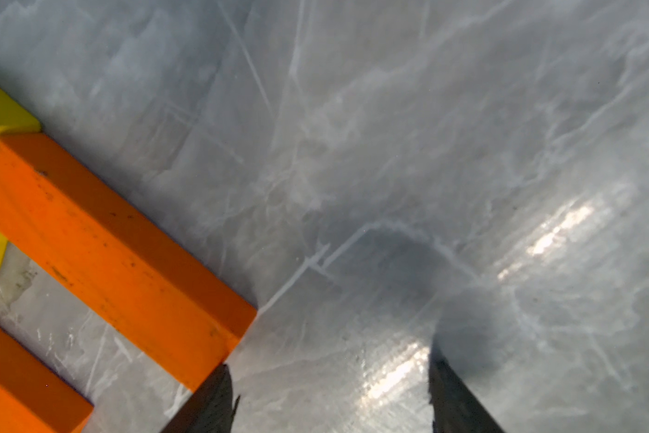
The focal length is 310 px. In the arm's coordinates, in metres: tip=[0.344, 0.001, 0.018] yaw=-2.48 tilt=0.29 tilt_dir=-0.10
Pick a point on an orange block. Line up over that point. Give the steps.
Orange block: at (68, 221)
Going straight down, the gripper lands at: (339, 362)
Offset right in the picture ~ -0.078 m
Offset up in the picture ~ 0.044 m
Picture right, in the arm's axes = (cos(yaw), sin(yaw)) = (cos(-2.48), sin(-2.48)) = (-0.789, -0.614)
Picture up, in the arm's axes = (-sin(yaw), cos(yaw)) = (0.614, -0.789)
Move = offset right * picture right + offset up * picture up = -0.078 * (-0.789, -0.614) + 0.044 * (0.614, -0.789) = (0.089, 0.013) m
Target = tip + move = (0.344, 0.001) + (0.089, 0.013) = (0.433, 0.014) m
Distance to move = sqrt(0.089**2 + 0.013**2) = 0.090 m
Already lined up (within 0.02 m)? 0.090 >= 0.02, so no
